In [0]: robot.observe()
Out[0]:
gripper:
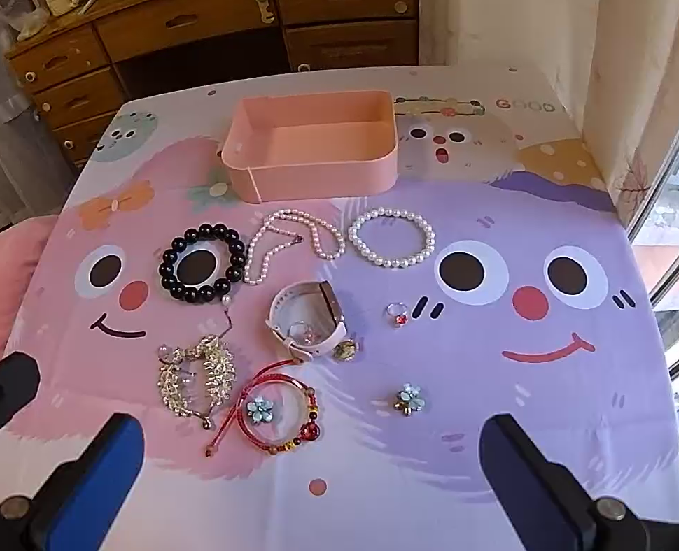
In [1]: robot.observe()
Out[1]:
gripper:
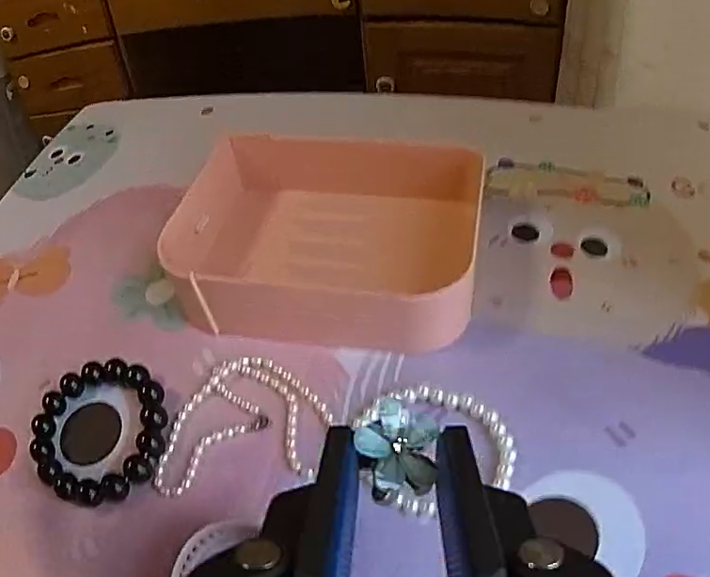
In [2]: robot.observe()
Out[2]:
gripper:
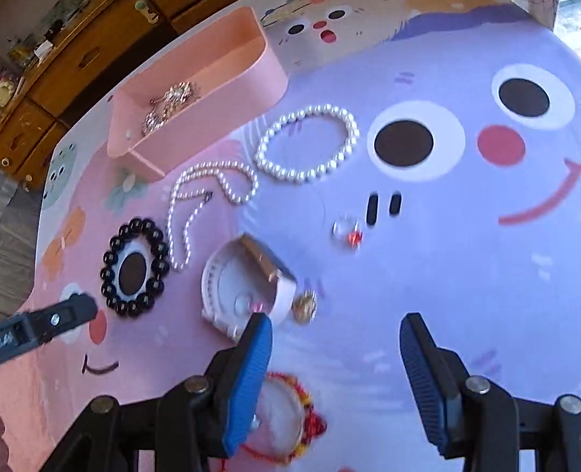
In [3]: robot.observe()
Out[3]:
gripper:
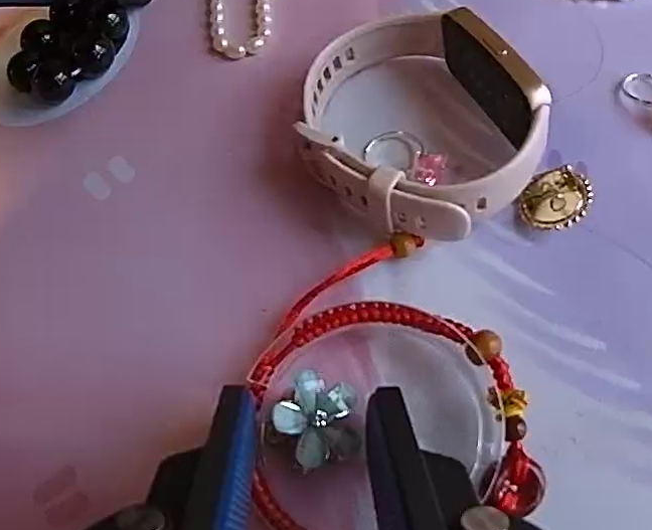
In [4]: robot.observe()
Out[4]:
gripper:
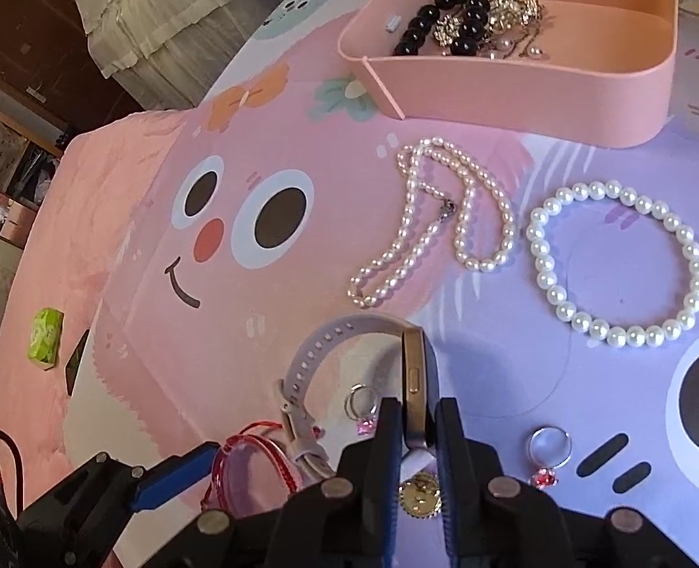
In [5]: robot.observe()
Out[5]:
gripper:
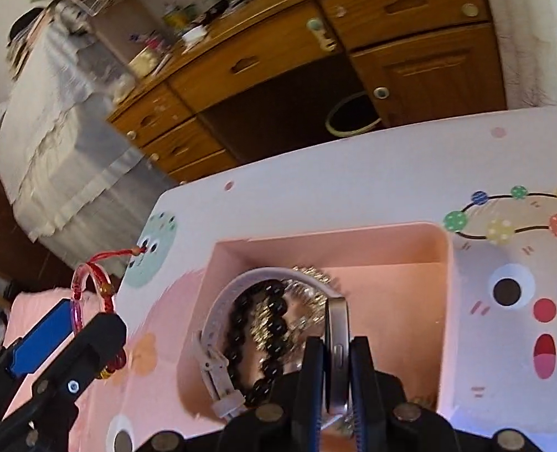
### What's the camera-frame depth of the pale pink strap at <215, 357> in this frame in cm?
15.1 cm

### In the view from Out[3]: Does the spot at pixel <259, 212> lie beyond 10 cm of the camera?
yes

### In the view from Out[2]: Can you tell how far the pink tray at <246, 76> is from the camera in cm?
22.9 cm

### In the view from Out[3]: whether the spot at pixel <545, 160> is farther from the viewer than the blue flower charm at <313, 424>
yes

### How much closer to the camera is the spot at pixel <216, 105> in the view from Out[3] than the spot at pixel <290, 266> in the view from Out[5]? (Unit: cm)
7.8 cm

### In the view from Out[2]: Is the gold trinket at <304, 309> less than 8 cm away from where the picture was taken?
no

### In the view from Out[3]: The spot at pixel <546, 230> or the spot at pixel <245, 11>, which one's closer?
the spot at pixel <546, 230>

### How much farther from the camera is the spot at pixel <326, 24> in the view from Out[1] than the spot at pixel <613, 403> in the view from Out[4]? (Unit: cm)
79.4 cm

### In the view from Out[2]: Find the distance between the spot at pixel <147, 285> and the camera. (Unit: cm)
23.9 cm

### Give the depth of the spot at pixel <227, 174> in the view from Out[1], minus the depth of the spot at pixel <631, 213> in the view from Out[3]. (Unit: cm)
23.2 cm

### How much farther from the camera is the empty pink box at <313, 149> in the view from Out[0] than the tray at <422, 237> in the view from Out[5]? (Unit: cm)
28.7 cm

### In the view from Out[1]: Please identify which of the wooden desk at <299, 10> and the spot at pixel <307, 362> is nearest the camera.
the spot at pixel <307, 362>

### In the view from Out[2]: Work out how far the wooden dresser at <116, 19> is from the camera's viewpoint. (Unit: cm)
67.1 cm

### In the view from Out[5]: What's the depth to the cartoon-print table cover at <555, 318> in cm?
13.4 cm

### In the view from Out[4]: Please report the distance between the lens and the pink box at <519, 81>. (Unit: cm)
14.0 cm

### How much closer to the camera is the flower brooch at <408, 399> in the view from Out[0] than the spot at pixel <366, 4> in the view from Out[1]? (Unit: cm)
56.9 cm

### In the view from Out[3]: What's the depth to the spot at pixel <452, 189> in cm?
13.2 cm

